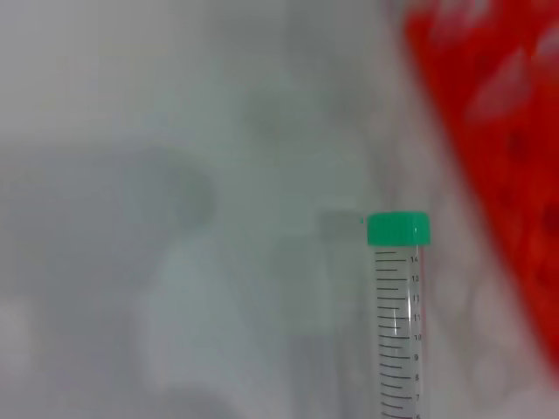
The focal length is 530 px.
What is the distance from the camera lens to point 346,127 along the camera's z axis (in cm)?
20.0

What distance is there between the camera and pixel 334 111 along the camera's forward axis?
20.0 cm

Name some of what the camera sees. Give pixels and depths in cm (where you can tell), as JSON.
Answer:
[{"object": "rack", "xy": [489, 114], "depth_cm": 20.3}, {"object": "tube", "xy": [397, 324]}]

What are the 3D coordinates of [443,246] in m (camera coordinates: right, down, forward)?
(0.065, 0.013, 0.204)

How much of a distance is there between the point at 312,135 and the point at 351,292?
0.059 meters

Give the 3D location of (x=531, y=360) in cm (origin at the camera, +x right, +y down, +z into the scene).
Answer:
(9.9, 5.7, 20.7)

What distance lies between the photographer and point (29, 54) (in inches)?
6.65

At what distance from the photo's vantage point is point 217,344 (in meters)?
0.171

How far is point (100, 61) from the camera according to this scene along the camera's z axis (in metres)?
0.176

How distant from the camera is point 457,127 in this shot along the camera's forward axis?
0.691ft

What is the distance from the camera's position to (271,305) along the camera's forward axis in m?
0.179

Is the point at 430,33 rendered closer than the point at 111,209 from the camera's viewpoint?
No

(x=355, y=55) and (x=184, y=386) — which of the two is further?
(x=355, y=55)

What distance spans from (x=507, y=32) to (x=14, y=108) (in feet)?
0.528

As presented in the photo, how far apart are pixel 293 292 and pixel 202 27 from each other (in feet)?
0.323

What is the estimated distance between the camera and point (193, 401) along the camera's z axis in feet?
0.541

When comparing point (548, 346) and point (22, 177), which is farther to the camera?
point (548, 346)

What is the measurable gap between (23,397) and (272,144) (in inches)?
4.35
